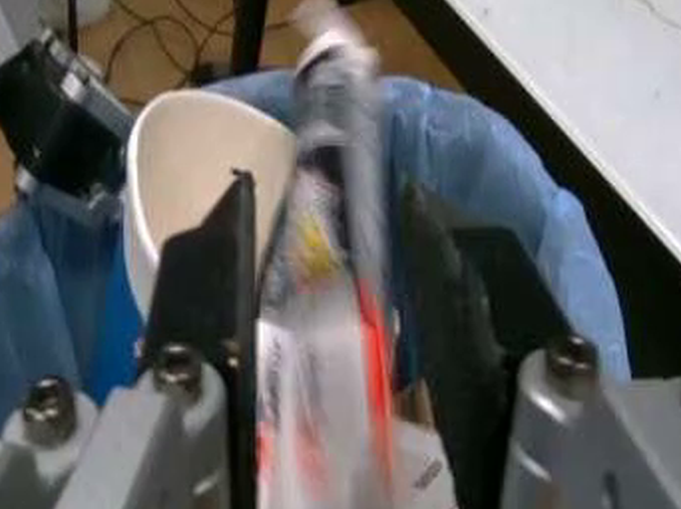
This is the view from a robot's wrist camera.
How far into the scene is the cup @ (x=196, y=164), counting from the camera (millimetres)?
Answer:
approximately 226mm
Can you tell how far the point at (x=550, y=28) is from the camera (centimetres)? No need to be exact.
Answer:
approximately 39cm
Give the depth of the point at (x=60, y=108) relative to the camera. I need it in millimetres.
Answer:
approximately 243mm
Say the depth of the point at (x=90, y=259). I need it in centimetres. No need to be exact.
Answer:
approximately 28cm
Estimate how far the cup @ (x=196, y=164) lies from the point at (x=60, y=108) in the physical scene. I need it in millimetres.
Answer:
approximately 65mm
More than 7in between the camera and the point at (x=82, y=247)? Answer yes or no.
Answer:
yes
